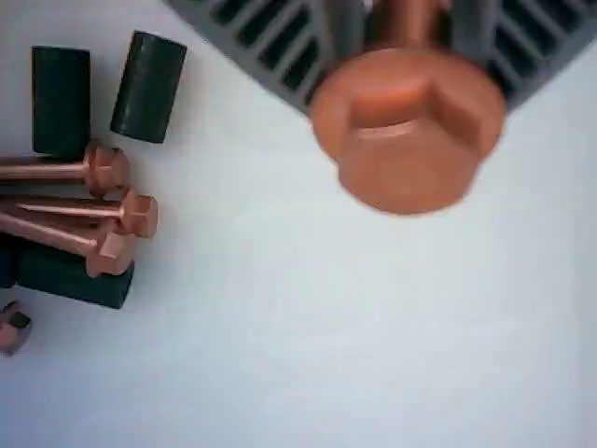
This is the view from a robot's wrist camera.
In this image, the depth of the point at (411, 245) is roughly 315 millimeters.
The point at (355, 330) has a depth from the camera of 311 millimeters.
Along the camera's viewing axis, the point at (572, 97) is 320 millimeters out.
The point at (505, 417) is at a depth of 296 millimeters.
